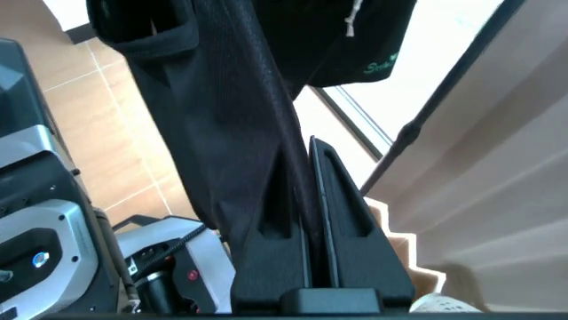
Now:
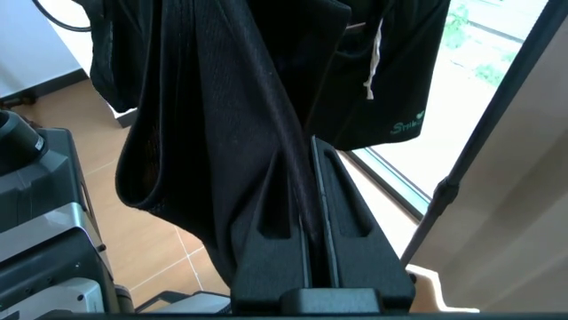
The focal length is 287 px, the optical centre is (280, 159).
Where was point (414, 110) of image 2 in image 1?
[388, 51]
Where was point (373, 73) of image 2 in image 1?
[356, 8]
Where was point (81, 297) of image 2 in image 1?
[62, 217]
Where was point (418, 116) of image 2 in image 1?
[391, 57]
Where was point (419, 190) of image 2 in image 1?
[380, 130]
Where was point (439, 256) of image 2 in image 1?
[392, 190]
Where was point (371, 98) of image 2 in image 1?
[351, 35]
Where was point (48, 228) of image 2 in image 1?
[13, 150]
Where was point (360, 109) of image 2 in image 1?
[339, 46]
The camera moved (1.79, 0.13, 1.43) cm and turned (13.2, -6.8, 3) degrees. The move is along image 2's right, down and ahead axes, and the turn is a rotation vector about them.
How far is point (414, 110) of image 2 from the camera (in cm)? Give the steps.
Same point in image 1: (388, 51)
Lens distortion: small
Corrected for the turn = (388, 51) rotated by (-13.2, 6.8, -3) degrees = (417, 112)
Disparity in x = 417 - 414 = 3 px, too small to triangulate
Depth ≈ 72.2 cm
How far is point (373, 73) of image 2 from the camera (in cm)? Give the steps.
Same point in image 1: (356, 8)
Lens distortion: small
Corrected for the turn = (356, 8) rotated by (-13.2, 6.8, -3) degrees = (379, 77)
Disparity in x = 379 - 373 = 6 px, too small to triangulate
Depth ≈ 57.0 cm
